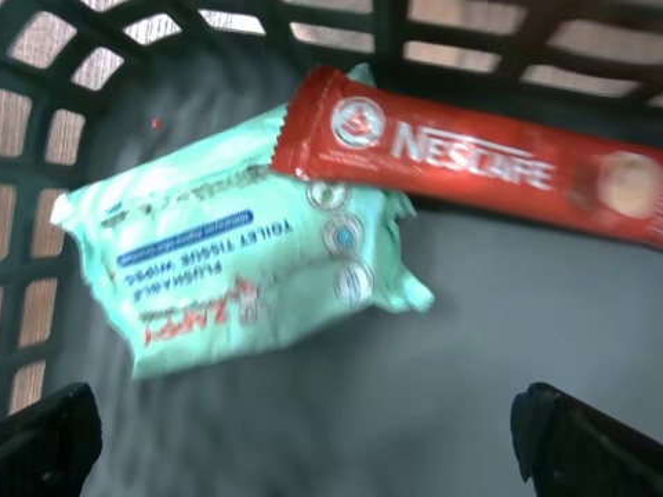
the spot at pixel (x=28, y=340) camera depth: 16.2cm
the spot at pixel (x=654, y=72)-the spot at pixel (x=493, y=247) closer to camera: The spot at pixel (x=654, y=72)
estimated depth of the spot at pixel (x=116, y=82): 15.9cm
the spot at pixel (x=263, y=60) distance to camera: 15.6cm
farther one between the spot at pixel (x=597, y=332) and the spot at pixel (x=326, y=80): The spot at pixel (x=597, y=332)
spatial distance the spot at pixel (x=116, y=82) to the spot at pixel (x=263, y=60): 5.4cm
